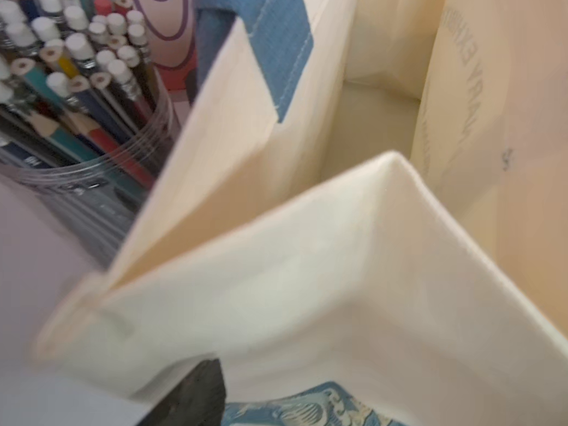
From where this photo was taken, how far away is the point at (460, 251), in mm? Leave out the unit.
61
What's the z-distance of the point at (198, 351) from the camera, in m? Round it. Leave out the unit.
0.09
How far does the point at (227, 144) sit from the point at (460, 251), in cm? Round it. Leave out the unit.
6
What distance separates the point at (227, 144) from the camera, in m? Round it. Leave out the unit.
0.10
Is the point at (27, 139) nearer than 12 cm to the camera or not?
No.
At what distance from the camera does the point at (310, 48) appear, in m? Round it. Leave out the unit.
0.14
